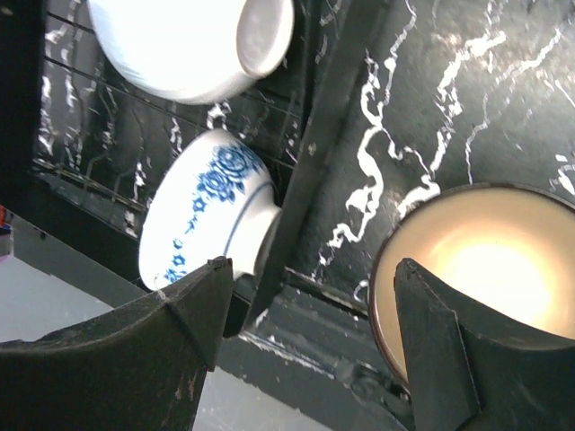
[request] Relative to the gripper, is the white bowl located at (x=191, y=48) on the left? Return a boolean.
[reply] true
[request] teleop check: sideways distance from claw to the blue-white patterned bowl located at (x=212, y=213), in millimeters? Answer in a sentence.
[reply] Taken left-right from the claw, the blue-white patterned bowl located at (x=212, y=213) is located 59 millimeters to the left.
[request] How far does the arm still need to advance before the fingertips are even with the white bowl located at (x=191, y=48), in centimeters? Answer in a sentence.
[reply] Looking down the gripper's axis, the fingertips are behind the white bowl located at (x=191, y=48) by 11.2 centimeters.
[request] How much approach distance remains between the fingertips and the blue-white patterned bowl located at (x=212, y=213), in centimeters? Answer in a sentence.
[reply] The approach depth from the fingertips to the blue-white patterned bowl located at (x=212, y=213) is about 6.3 centimeters.
